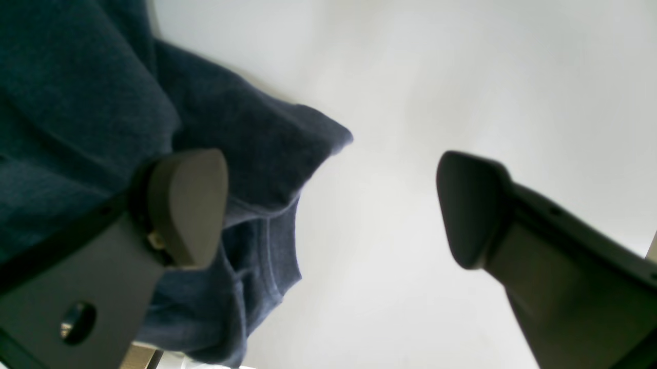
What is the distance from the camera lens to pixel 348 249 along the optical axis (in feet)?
0.761

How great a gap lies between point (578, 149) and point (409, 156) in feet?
0.559

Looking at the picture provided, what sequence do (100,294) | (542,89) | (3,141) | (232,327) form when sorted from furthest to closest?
(542,89)
(232,327)
(3,141)
(100,294)

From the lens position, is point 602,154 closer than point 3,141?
No

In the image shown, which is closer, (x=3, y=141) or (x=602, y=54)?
(x=3, y=141)

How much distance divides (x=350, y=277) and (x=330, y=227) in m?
0.050

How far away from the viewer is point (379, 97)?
8.17 inches

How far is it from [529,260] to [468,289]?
241 mm

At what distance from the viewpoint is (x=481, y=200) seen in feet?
0.243

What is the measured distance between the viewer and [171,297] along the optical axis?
0.481 ft

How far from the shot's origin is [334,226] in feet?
0.736

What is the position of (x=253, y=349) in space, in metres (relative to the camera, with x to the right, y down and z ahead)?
(-0.062, 0.138, 0.235)

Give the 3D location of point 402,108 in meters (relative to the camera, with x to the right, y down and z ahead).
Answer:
(0.056, -0.058, 0.213)

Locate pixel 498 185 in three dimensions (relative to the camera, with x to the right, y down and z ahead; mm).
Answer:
(42, 0, 69)

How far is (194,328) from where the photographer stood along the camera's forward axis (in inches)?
5.94

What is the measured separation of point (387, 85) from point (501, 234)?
0.162m

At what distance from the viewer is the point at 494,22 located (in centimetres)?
21.3

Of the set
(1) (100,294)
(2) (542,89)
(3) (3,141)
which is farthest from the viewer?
(2) (542,89)

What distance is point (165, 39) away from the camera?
168 mm

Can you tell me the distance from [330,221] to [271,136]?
3.92 inches

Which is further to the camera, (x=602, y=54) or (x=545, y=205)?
(x=602, y=54)

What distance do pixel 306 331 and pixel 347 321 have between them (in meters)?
0.037

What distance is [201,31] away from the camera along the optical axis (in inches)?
6.85
